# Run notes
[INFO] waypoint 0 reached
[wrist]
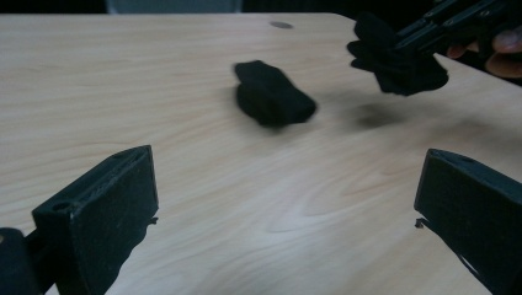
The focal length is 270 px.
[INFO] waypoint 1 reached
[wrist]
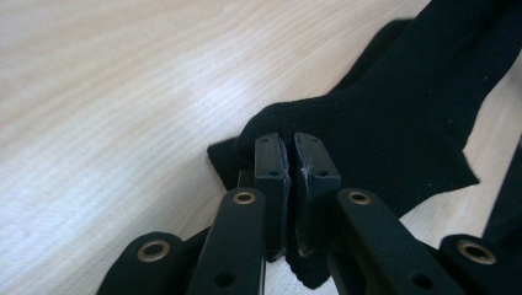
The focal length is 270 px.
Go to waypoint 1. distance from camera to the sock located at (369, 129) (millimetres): 183
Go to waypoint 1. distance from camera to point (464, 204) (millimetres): 191
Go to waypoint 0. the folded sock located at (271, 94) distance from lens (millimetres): 228
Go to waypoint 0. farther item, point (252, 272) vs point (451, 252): point (451, 252)
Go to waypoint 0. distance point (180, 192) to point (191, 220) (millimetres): 24
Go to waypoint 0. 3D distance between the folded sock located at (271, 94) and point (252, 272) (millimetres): 141
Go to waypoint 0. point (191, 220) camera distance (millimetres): 165
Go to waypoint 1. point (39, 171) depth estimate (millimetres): 134
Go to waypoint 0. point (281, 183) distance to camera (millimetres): 199
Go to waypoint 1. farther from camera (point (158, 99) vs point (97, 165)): point (158, 99)
